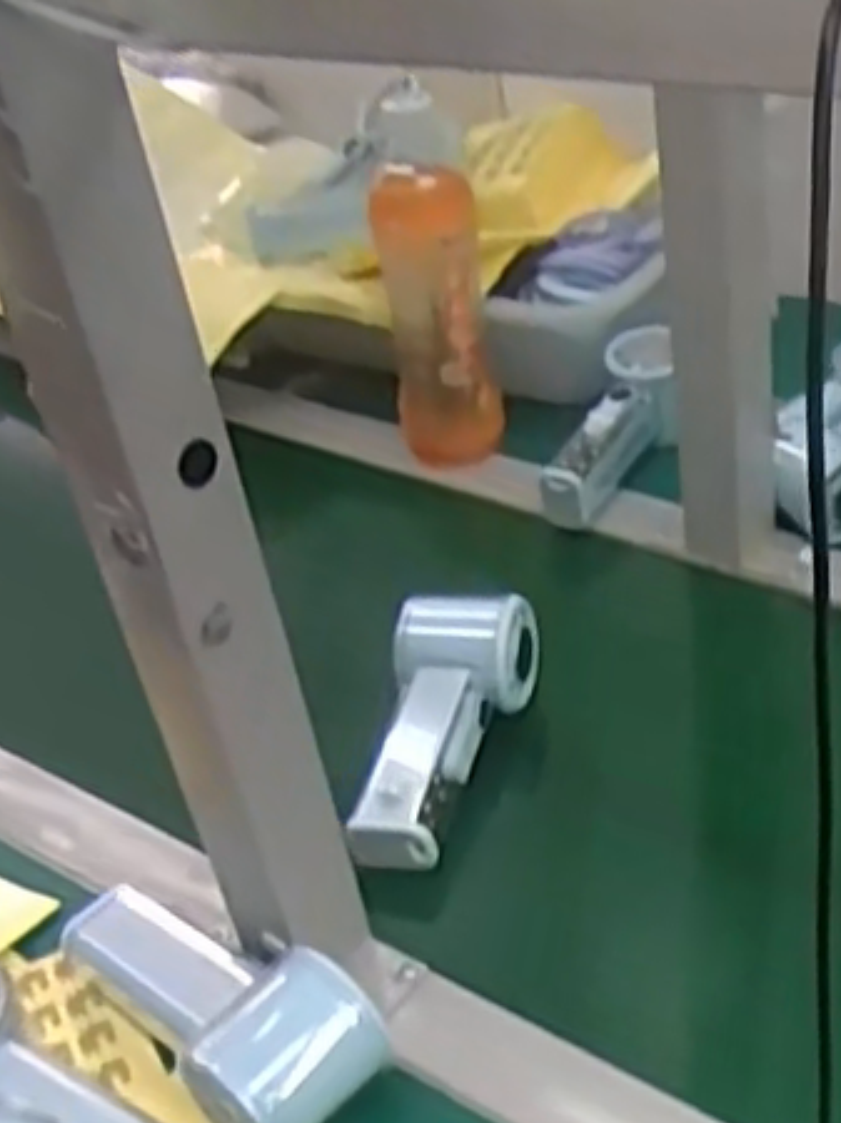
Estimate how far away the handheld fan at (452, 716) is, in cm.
65.9
